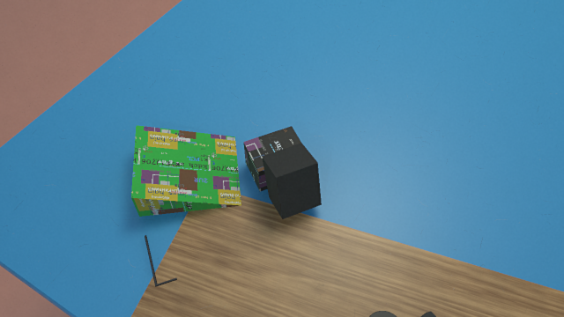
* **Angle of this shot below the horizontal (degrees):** 53 deg
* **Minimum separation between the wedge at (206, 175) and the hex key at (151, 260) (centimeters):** 3.1 centimetres
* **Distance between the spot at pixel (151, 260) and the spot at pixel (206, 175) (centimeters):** 13.5 centimetres
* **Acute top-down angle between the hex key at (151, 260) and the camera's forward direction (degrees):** 20 deg
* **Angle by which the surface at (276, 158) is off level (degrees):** 16 deg
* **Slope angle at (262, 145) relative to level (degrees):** 0 deg
